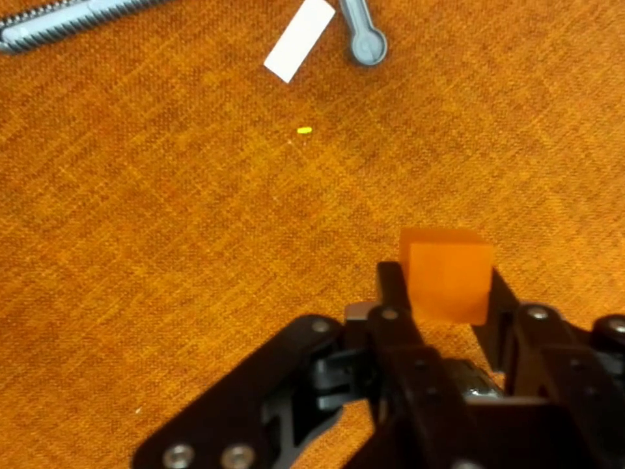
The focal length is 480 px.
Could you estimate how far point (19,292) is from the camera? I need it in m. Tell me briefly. Point (19,292) appears at a camera distance of 0.220m.
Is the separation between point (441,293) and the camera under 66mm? no
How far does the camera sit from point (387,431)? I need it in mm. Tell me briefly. Seen from the camera, point (387,431) lies at a depth of 88mm.
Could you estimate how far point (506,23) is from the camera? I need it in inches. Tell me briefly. In camera coordinates, point (506,23) has a depth of 8.7in.
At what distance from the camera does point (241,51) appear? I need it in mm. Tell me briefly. From the viewpoint of this photo, point (241,51) is 209mm away.
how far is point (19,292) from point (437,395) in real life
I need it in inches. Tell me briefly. The real-world distance between point (437,395) and point (19,292) is approximately 7.9in.
